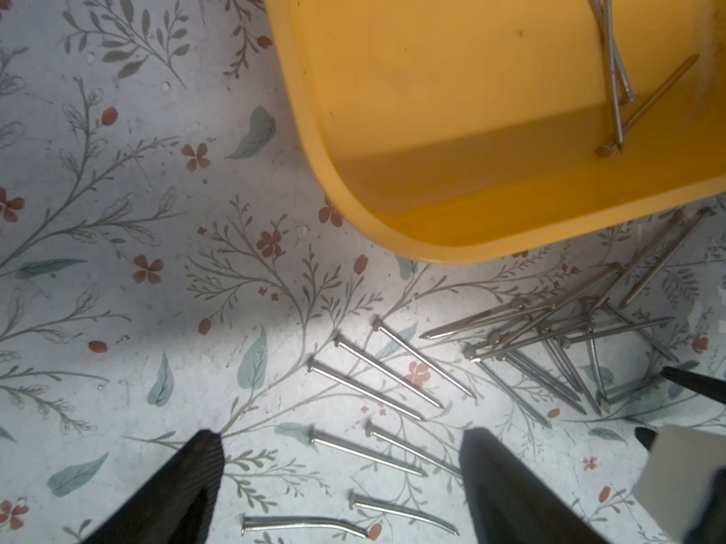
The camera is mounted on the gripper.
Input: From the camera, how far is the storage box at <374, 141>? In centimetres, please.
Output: 14.9 centimetres
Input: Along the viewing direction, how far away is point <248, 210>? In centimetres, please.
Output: 14.2 centimetres
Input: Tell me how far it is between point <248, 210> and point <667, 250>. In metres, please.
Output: 0.239 metres
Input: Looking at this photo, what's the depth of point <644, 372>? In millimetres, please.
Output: 203 millimetres
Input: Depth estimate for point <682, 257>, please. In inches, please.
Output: 7.8 inches
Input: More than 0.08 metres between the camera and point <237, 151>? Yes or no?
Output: yes
